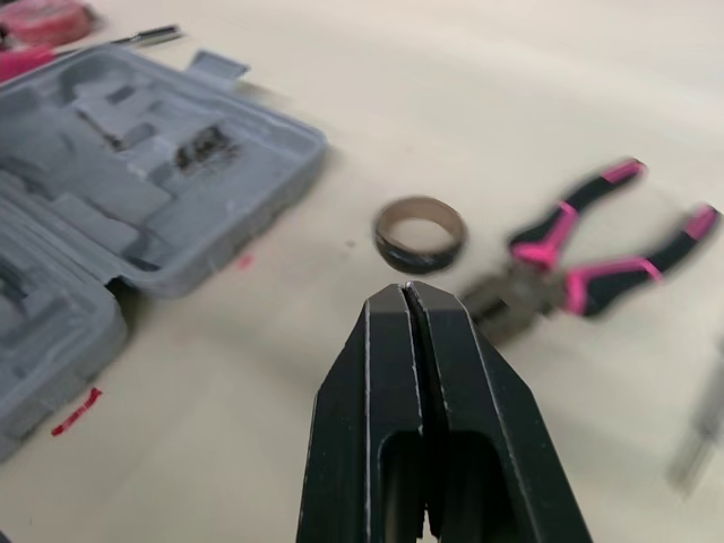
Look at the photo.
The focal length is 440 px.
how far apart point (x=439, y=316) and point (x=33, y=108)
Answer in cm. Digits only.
30.7
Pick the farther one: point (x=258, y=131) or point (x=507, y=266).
point (x=258, y=131)
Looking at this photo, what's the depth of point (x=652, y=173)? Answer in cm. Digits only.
22.7
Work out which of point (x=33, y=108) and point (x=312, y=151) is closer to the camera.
point (x=312, y=151)
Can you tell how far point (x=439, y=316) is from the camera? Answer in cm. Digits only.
7.4
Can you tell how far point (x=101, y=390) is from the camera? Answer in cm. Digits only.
16.0
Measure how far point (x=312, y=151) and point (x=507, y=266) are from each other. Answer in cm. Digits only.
10.8
